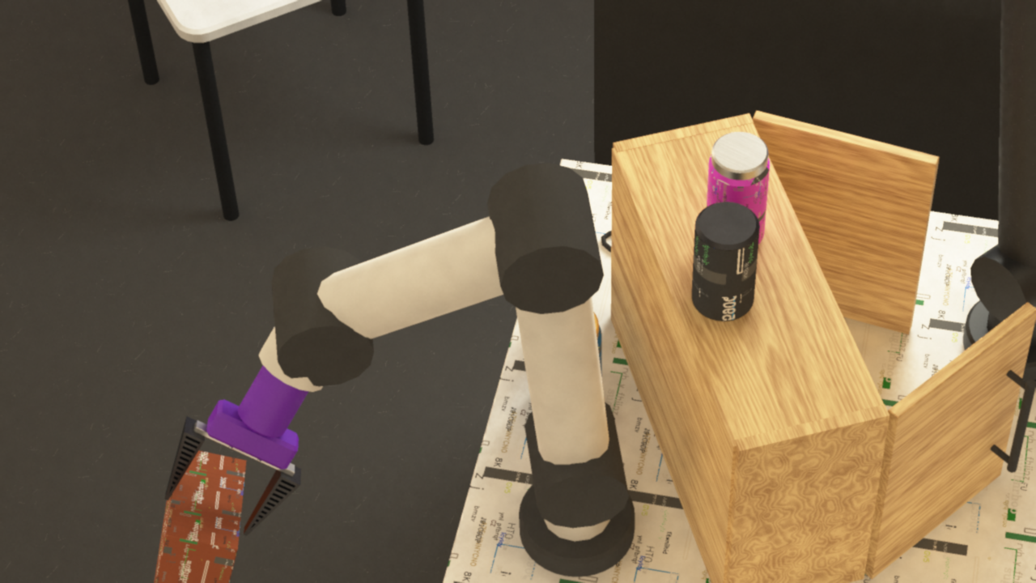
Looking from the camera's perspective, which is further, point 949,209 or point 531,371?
point 949,209

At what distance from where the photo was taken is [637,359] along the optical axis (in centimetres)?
277.5

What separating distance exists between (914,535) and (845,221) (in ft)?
1.22

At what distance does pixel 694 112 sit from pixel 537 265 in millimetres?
1132

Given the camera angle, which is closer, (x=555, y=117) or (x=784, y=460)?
(x=784, y=460)

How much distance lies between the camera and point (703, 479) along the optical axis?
2.56m

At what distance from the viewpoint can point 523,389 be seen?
281.9 cm

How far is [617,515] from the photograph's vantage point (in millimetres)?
2657

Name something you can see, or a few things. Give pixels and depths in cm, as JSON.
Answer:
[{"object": "box", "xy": [202, 522], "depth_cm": 251.4}]

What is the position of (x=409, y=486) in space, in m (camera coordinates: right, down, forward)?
(-0.172, 0.310, 3.778)

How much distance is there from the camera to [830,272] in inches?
111.09

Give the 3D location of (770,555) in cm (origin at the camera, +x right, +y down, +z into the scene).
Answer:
(27.1, 28.3, 254.6)

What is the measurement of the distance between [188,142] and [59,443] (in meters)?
0.68

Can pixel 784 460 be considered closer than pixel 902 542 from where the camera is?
Yes

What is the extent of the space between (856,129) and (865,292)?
514 mm

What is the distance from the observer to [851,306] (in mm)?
2853

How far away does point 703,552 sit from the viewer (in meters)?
2.64

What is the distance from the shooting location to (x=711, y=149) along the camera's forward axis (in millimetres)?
2647
